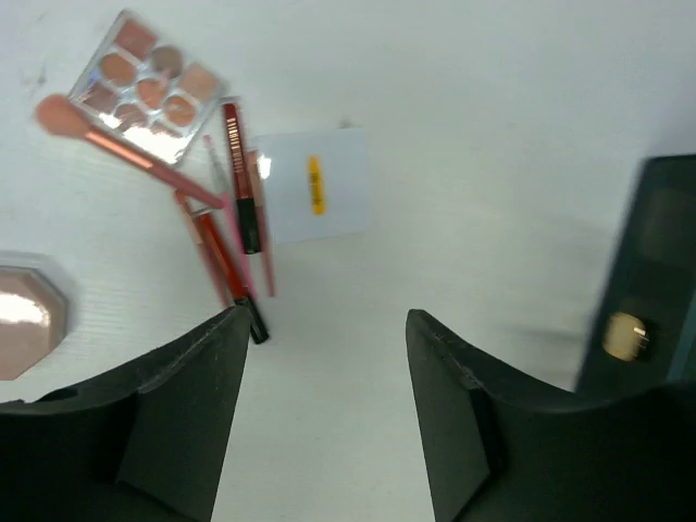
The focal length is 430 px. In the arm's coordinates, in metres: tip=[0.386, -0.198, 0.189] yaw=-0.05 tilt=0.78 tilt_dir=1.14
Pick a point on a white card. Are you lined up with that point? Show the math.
White card: at (314, 187)
Where the gripper would land if it went straight down: (257, 255)
Error right in the image ≈ 0.039 m
Error up in the image ≈ 0.047 m
Image right, in the arm's axes = (cos(yaw), sin(yaw)) = (cos(-0.05), sin(-0.05)) = (0.999, -0.050)
Image up, in the arm's axes = (-sin(yaw), cos(yaw)) = (0.050, 0.999)
Move = error right × image right + error up × image up = 0.039 × (0.999, -0.050) + 0.047 × (0.050, 0.999) = (0.041, 0.045) m
Goal = tip + move = (0.386, -0.198) + (0.041, 0.045) = (0.427, -0.153) m
Distance to move = √(0.041² + 0.045²) = 0.061 m
Lined up (within 0.02 m)? 0.061 ≥ 0.02, so no
